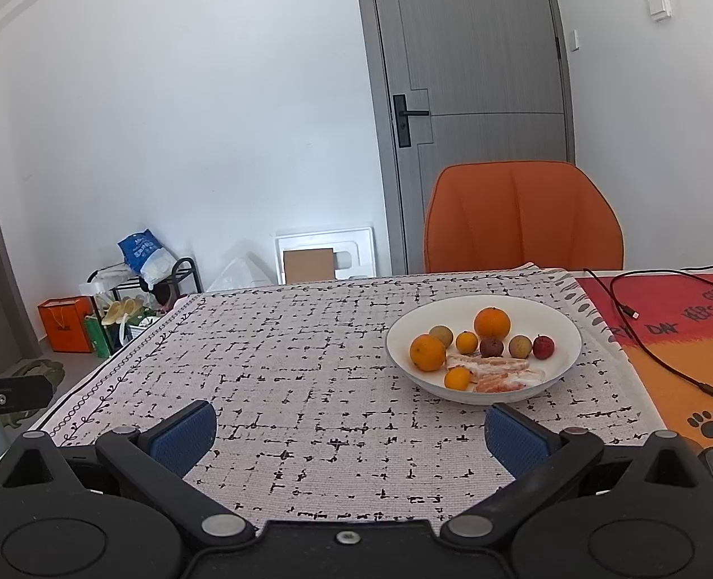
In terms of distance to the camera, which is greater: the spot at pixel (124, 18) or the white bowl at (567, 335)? The spot at pixel (124, 18).
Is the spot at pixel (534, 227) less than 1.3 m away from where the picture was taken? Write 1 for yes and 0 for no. 1
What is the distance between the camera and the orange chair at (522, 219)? 0.92 m.
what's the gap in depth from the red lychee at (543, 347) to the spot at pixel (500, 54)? 1.14 m.
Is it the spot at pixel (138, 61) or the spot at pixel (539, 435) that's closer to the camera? The spot at pixel (539, 435).
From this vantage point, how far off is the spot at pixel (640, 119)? 1.03 m.
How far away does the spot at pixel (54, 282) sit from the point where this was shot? 2.28 m.
